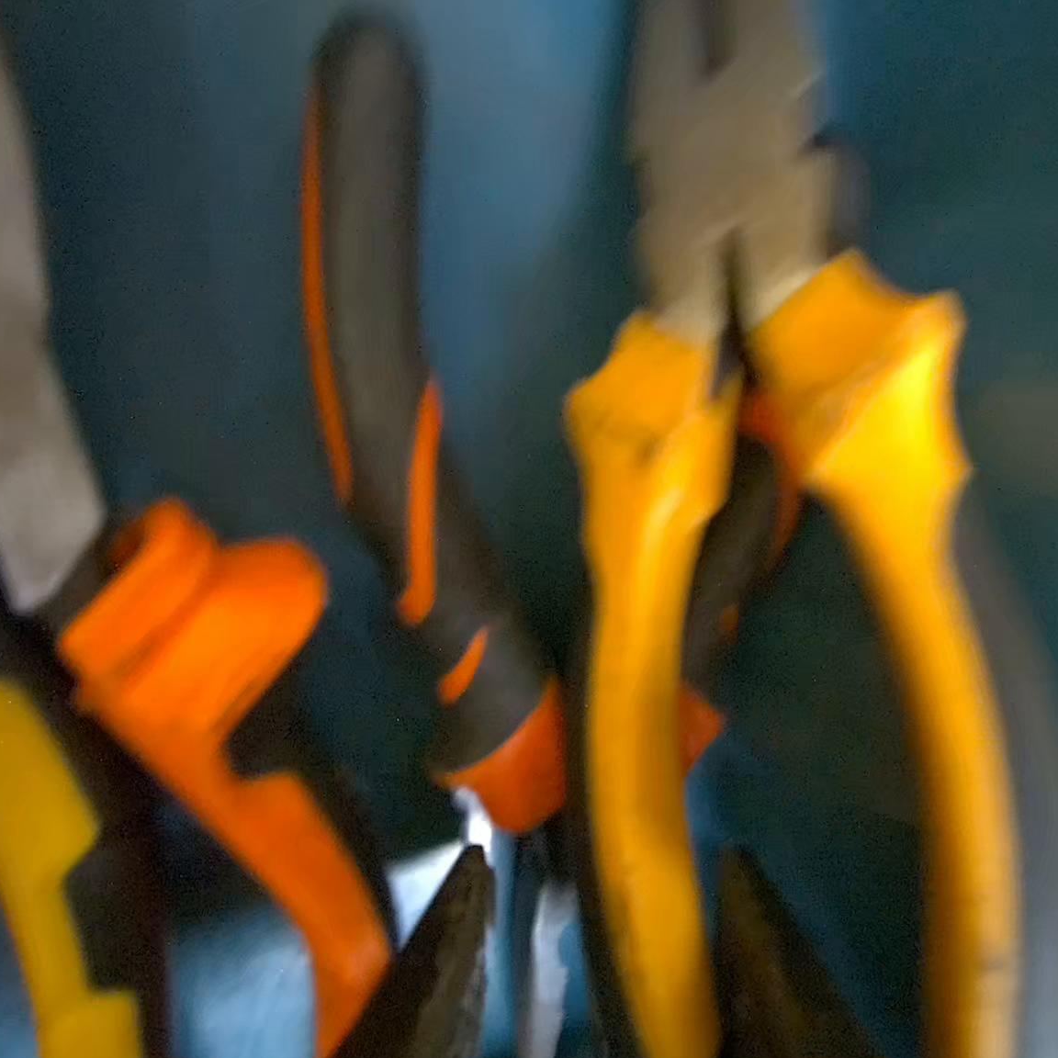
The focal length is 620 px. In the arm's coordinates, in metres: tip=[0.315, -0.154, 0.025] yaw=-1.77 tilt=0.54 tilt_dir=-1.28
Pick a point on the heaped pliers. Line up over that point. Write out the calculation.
Heaped pliers: pixel (771, 271)
Spot straight below the gripper: (598, 878)
Gap right in the image ~ 0.014 m
Gap up in the image ~ 0.081 m
Image right, in the arm's axes = (cos(yaw), sin(yaw)) = (cos(-1.77), sin(-1.77)) = (-0.198, -0.980)
Image up, in the arm's axes = (-sin(yaw), cos(yaw)) = (0.980, -0.198)
Move = gap right * image right + gap up * image up = 0.014 * (-0.198, -0.980) + 0.081 * (0.980, -0.198) = (0.077, -0.030) m
Goal = tip + move = (0.315, -0.154) + (0.077, -0.030) = (0.392, -0.184) m
Length of the move = sqrt(0.077**2 + (-0.030)**2) = 0.083 m
Lined up to begin with (within 0.02 m)? 0.083 >= 0.02, so no
